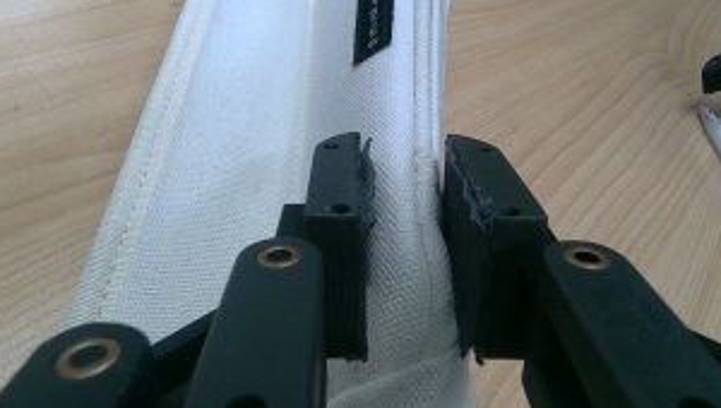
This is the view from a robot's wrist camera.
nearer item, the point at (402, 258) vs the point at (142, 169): The point at (402, 258).
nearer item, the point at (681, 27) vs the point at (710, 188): The point at (710, 188).
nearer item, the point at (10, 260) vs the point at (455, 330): The point at (455, 330).
